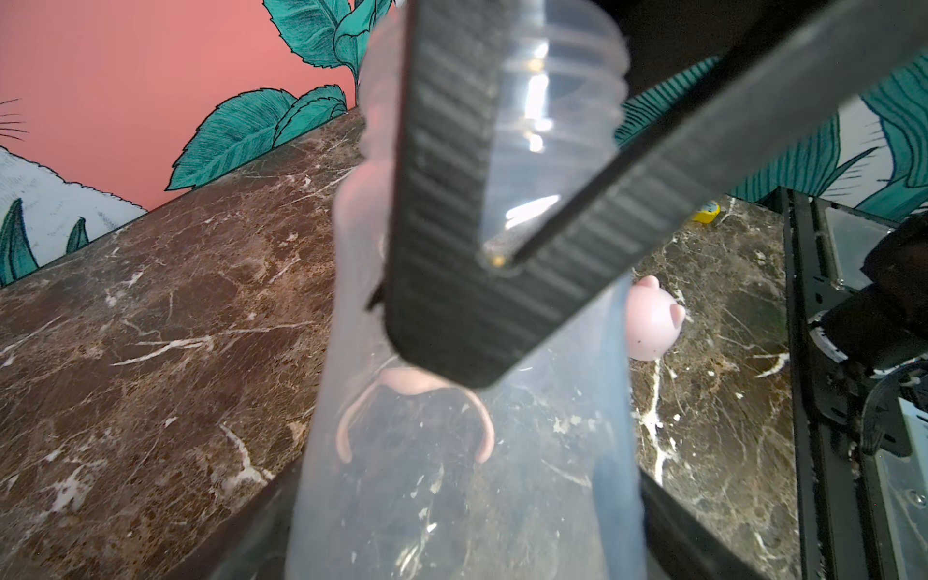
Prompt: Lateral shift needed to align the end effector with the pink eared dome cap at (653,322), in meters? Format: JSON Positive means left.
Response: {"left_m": -0.18}

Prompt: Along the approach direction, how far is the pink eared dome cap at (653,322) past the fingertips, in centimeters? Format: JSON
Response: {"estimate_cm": 19}

